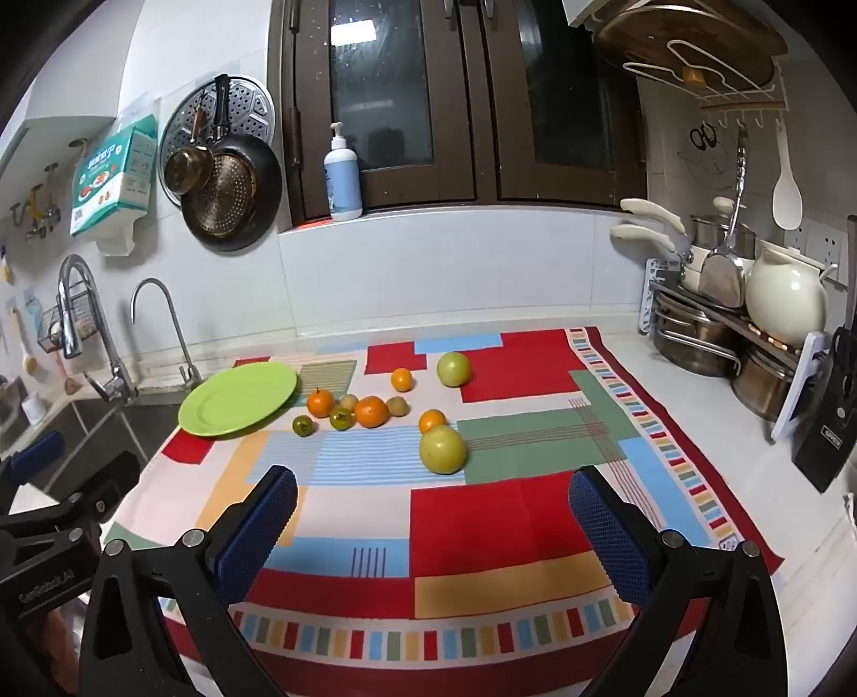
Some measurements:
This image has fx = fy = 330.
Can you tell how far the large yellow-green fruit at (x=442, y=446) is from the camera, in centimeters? about 32.0 centimeters
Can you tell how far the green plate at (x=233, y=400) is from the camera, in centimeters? about 48.0 centimeters
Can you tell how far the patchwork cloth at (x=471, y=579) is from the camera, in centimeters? about 22.4 centimeters
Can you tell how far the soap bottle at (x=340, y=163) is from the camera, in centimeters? about 47.1 centimeters
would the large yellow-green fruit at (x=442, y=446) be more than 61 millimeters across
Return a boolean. false
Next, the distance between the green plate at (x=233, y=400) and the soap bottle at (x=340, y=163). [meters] about 0.442 meters
